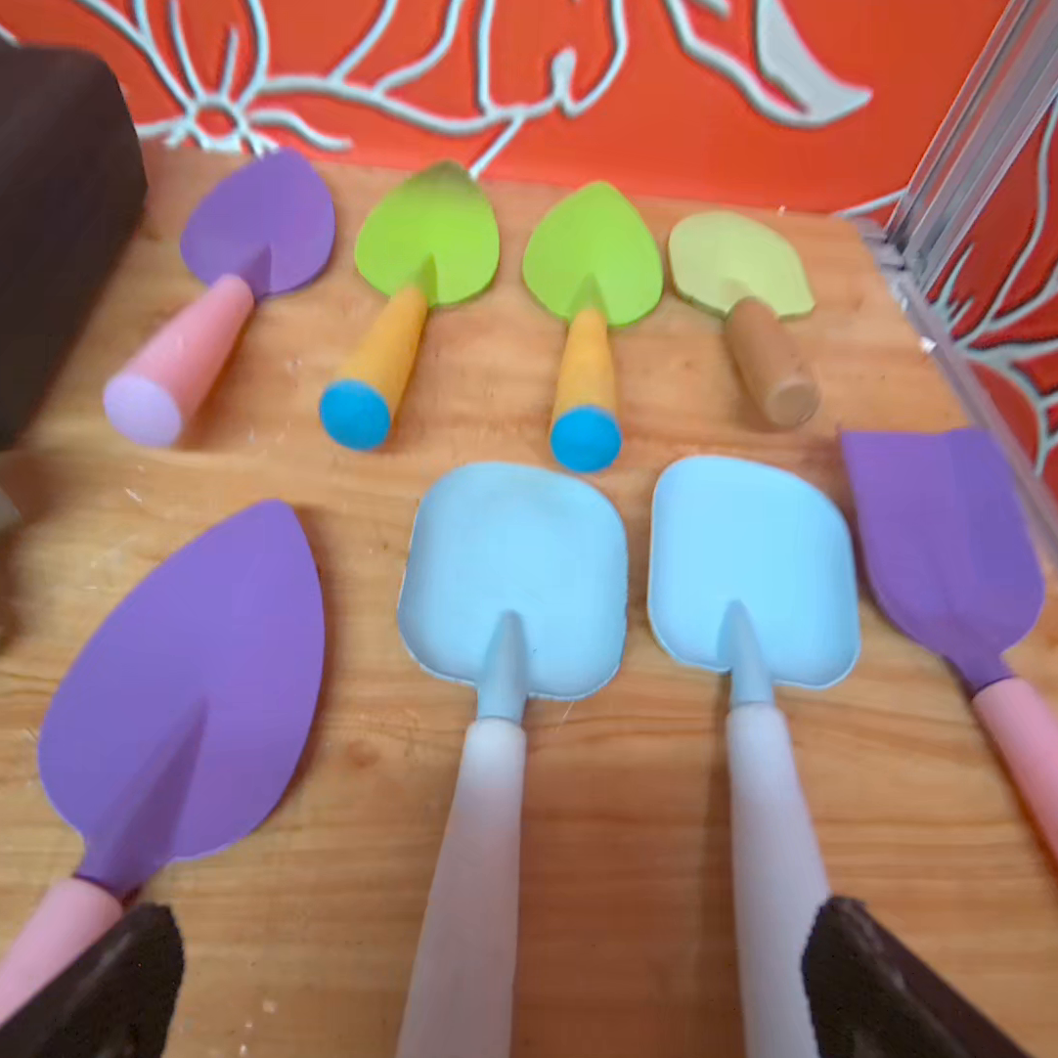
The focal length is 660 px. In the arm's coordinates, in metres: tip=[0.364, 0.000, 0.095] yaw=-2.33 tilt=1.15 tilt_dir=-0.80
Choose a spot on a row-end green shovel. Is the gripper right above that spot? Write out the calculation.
Row-end green shovel: pixel (431, 237)
Spot straight below the gripper: (473, 1005)
Error right in the image ≈ -0.031 m
Error up in the image ≈ 0.323 m
Image right, in the arm's axes = (cos(yaw), sin(yaw)) = (cos(-2.33), sin(-2.33)) = (-0.688, -0.725)
Image up, in the arm's axes = (-sin(yaw), cos(yaw)) = (0.725, -0.688)
Move = error right * image right + error up * image up = -0.031 * (-0.688, -0.725) + 0.323 * (0.725, -0.688) = (0.256, -0.200) m
New position = tip + move = (0.364, 0.000) + (0.256, -0.200) = (0.620, -0.200) m
Distance to move = sqrt(0.256^2 + (-0.200)^2) = 0.325 m
Lined up (within 0.02 m)? 0.325 >= 0.02, so no
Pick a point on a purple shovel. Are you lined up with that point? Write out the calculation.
Purple shovel: pixel (184, 705)
Spot straight below the gripper: (473, 1005)
Error right in the image ≈ -0.086 m
Error up in the image ≈ 0.070 m
Image right, in the arm's axes = (cos(yaw), sin(yaw)) = (cos(-2.33), sin(-2.33)) = (-0.688, -0.725)
Image up, in the arm's axes = (-sin(yaw), cos(yaw)) = (0.725, -0.688)
Move = error right * image right + error up * image up = -0.086 * (-0.688, -0.725) + 0.070 * (0.725, -0.688) = (0.110, 0.014) m
New position = tip + move = (0.364, 0.000) + (0.110, 0.014) = (0.474, 0.014) m
Distance to move = sqrt(0.110^2 + 0.014^2) = 0.111 m
Lined up (within 0.02 m)? 0.111 >= 0.02, so no
